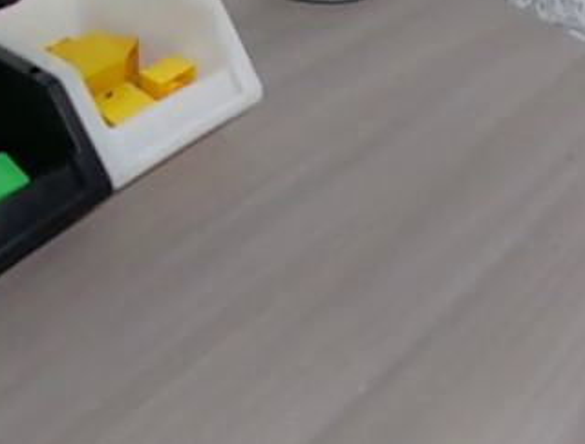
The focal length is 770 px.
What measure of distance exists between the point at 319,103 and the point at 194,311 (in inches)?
7.81

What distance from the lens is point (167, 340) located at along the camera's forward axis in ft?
1.179

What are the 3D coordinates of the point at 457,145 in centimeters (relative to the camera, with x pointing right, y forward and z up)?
(10.8, 49.5, 5.2)

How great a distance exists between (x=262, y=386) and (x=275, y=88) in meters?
0.243

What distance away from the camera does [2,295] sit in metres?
0.371

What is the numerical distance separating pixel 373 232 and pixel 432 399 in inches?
4.35

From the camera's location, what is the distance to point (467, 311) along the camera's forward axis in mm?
389

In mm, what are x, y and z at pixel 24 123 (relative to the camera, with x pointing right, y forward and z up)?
(-148, 403, 58)

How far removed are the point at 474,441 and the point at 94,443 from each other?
17.1cm

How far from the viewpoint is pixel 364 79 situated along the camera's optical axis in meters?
0.541

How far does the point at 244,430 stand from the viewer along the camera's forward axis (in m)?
0.327

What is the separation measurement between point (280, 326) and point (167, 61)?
199 mm

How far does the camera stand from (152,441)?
1.046 ft

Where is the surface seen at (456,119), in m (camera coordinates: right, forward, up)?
(0.112, 0.516, 0.072)

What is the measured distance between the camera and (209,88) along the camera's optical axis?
443 mm

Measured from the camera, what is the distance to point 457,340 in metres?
0.375

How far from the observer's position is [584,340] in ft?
1.256
